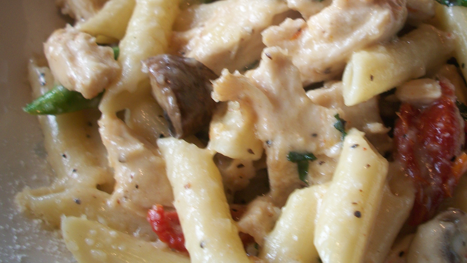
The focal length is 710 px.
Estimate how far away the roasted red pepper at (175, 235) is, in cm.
17.3
